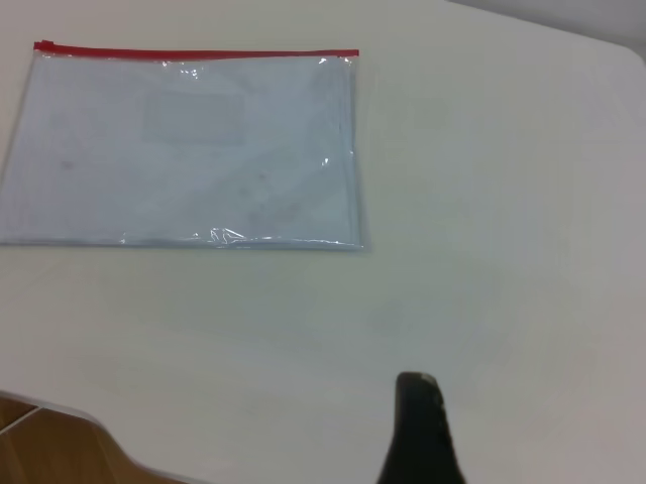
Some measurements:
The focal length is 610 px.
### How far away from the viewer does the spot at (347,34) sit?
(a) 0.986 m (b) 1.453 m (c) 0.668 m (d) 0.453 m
(c)

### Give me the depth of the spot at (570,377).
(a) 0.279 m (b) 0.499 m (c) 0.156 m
(b)

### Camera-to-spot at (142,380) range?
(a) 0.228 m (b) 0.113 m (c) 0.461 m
(c)

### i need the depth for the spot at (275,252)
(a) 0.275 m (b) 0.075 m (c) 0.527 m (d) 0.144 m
(c)

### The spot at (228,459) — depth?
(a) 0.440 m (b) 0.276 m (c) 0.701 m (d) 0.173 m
(a)

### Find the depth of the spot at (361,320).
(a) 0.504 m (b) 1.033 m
(a)

